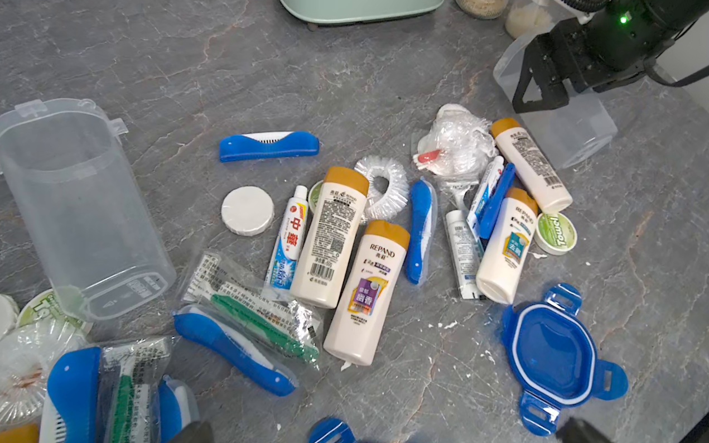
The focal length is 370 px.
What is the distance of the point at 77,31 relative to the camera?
0.439 m

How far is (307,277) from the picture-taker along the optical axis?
0.310 meters

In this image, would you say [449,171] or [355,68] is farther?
[355,68]

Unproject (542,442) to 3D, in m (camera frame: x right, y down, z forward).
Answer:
(0.155, 0.169, 0.293)

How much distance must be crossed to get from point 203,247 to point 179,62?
219 mm

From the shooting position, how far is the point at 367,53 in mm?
482

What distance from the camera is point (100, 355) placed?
0.898ft

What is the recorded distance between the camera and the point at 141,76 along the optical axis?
420 mm

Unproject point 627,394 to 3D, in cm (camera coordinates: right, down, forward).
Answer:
(24.7, 14.6, 31.7)

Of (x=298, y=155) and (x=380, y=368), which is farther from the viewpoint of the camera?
(x=298, y=155)

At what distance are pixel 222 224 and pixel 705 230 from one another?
54.2cm

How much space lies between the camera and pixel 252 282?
1.071 feet

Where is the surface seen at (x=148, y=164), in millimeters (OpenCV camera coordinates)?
(-192, -50, 372)

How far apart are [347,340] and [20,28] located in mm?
467

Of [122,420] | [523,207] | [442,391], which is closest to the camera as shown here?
[122,420]

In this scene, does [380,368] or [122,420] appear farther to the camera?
[380,368]

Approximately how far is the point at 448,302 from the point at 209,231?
0.741 ft

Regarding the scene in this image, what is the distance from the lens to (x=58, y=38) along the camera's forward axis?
0.431 metres

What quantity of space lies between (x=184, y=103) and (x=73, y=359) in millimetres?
249

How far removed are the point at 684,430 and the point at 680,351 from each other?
0.069m

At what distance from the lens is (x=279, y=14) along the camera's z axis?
49.4 cm

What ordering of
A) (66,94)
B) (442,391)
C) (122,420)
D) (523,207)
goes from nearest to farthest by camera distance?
(122,420)
(442,391)
(523,207)
(66,94)

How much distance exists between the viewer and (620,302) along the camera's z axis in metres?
0.359
